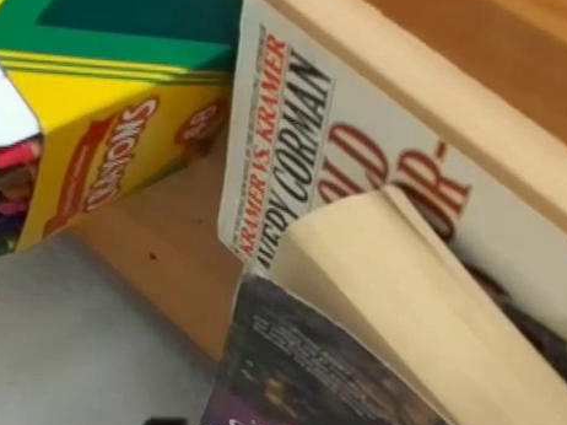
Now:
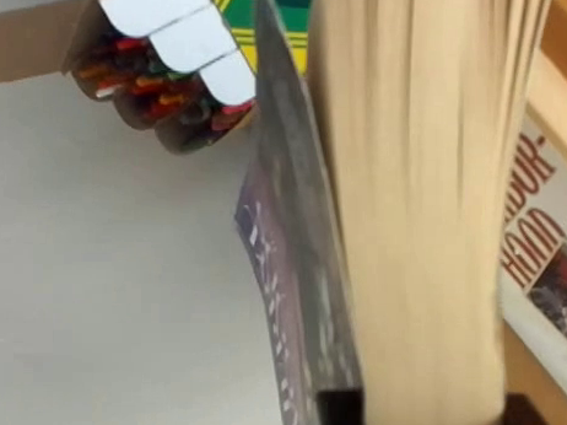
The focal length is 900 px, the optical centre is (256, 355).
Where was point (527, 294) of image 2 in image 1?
hidden
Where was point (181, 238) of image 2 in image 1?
[38, 422]
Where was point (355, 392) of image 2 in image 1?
moved
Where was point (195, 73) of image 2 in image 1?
out of view
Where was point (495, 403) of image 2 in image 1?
moved
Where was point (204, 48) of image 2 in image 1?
out of view
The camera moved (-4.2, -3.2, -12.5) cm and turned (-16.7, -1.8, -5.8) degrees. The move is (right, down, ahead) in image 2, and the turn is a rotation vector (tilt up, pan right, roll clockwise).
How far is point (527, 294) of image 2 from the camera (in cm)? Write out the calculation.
In image 1: hidden, so can't triangulate
Depth by eye ≈ 39.0 cm
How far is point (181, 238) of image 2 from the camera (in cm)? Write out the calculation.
In image 1: (38, 422)
Lens distortion: small
With the camera's turn undone = (38, 422) rotated by (16.7, 1.8, 5.8) degrees = (71, 136)
Disparity in x = 71 − 181 = -110 px
Pixels from centre = 71 − 256 = -185 px
Depth = (focal length × move right − pixels from centre × move ahead) ÷ disparity = (900 × (-4.2) − (-185) × (-12.5)) ÷ (-110) = (-3780 − 2312.5) ÷ (-110) = -6092.5 ÷ (-110) = 55.4 cm
